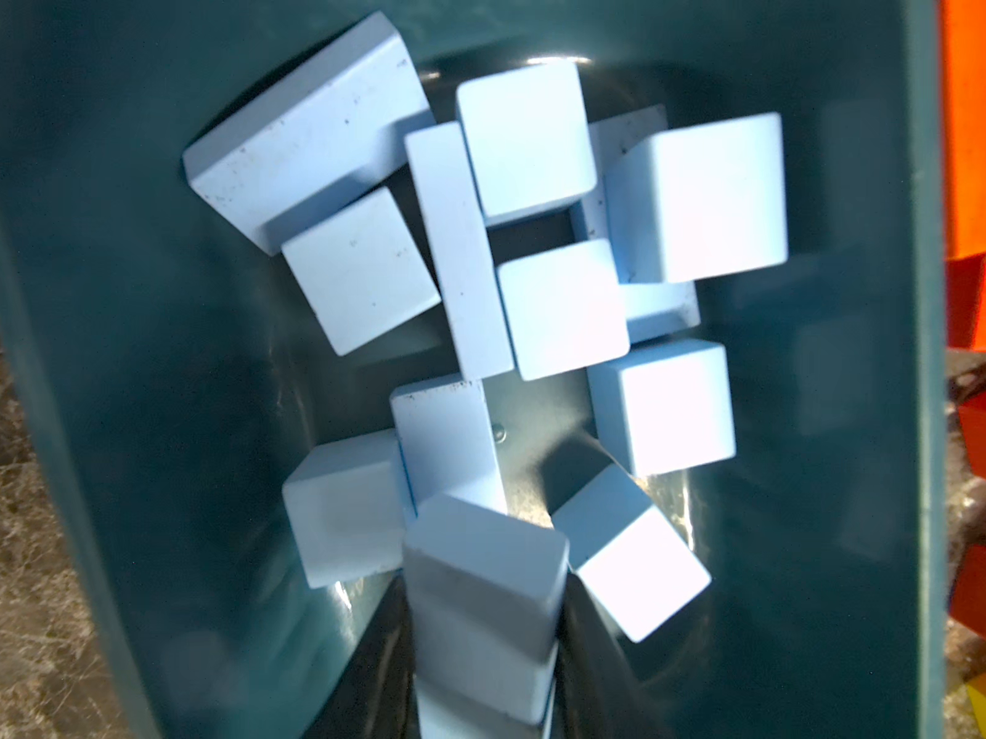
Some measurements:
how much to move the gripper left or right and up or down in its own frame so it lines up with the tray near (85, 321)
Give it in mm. left: 74 mm, up: 58 mm
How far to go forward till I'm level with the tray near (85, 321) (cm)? 1.1 cm
